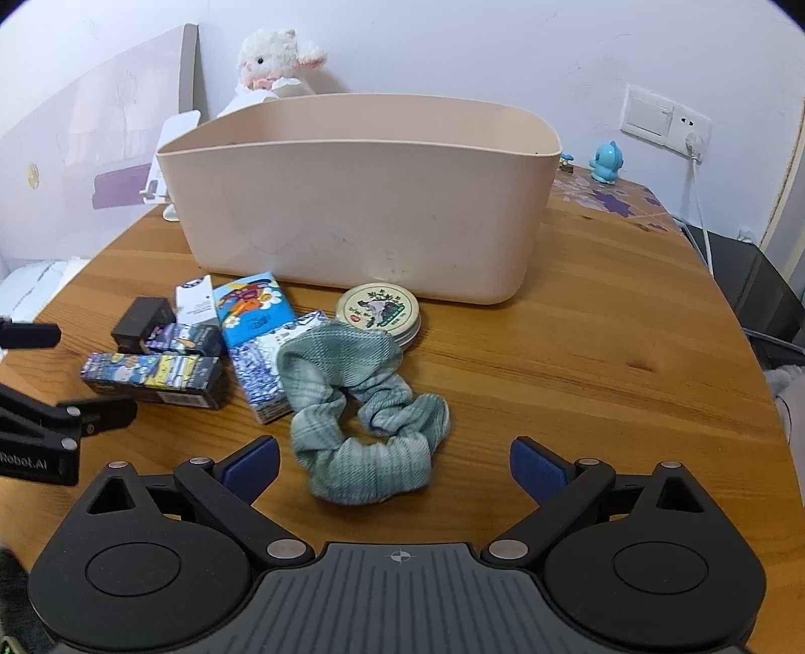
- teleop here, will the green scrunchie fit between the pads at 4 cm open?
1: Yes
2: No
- 2
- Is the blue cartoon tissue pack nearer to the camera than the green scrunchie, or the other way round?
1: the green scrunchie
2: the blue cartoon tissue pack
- 1
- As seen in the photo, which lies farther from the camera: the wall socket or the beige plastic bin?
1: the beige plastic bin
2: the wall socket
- 2
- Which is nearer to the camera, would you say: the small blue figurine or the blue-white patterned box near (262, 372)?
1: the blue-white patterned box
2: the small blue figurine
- 1
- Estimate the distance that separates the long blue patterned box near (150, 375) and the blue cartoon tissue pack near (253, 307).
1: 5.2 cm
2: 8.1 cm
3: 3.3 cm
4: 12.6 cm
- 2
